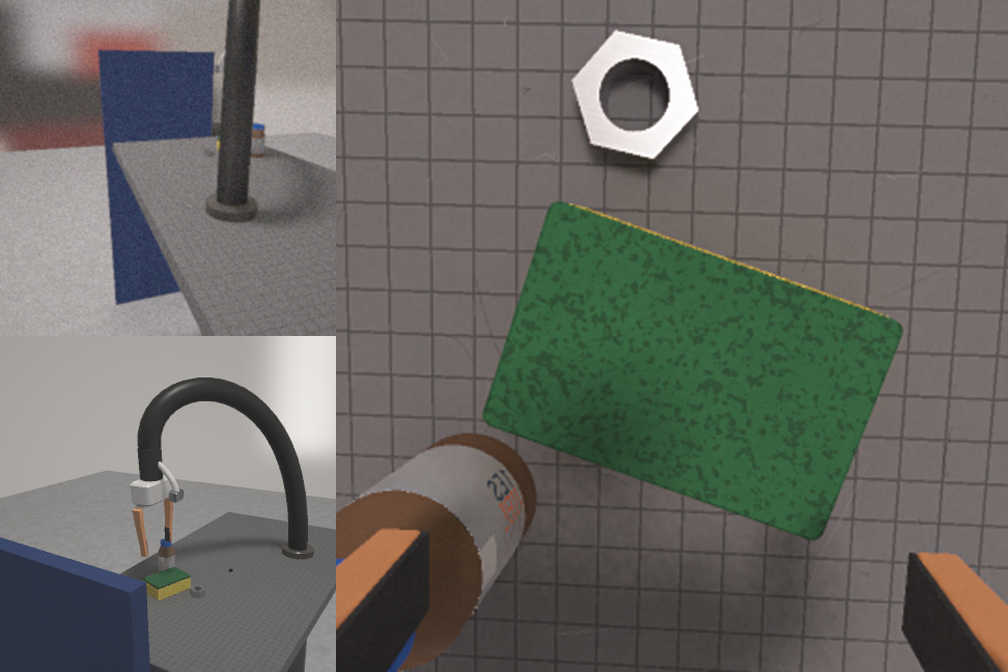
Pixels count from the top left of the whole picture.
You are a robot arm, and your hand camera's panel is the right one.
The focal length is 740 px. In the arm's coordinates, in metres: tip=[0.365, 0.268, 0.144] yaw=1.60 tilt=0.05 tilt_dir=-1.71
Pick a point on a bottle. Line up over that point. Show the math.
Bottle: pixel (462, 519)
Where the gripper would land: (685, 467)
Error right in the picture ≈ -0.055 m
Error up in the picture ≈ -0.011 m
Picture right, in the arm's axes = (cos(yaw), sin(yaw)) = (cos(1.60), sin(1.60)) = (-0.029, 1.000)
Picture up, in the arm's axes = (-sin(yaw), cos(yaw)) = (-1.000, -0.029)
Move = error right × picture right + error up × picture up = -0.055 × (-0.029, 1.000) + (-0.011) × (-1.000, -0.029) = (0.013, -0.055) m
Target = tip + move = (0.365, 0.268) + (0.013, -0.055) = (0.378, 0.213) m
Distance to move = √(0.013² + (-0.055)²) = 0.057 m
Lined up to begin with (within 0.02 m)? 0.057 ≥ 0.02, so no
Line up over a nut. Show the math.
Nut: pixel (611, 71)
Where the gripper would land: (685, 467)
Error right in the picture ≈ -0.028 m
Error up in the picture ≈ 0.110 m
Picture right, in the arm's axes = (cos(yaw), sin(yaw)) = (cos(1.60), sin(1.60)) = (-0.029, 1.000)
Picture up, in the arm's axes = (-sin(yaw), cos(yaw)) = (-1.000, -0.029)
Move = error right × picture right + error up × picture up = -0.028 × (-0.029, 1.000) + 0.110 × (-1.000, -0.029) = (-0.109, -0.031) m
Target = tip + move = (0.365, 0.268) + (-0.109, -0.031) = (0.256, 0.237) m
Distance to move = √((-0.109)² + (-0.031)²) = 0.113 m
Lined up to begin with (within 0.02 m)? 0.113 ≥ 0.02, so no
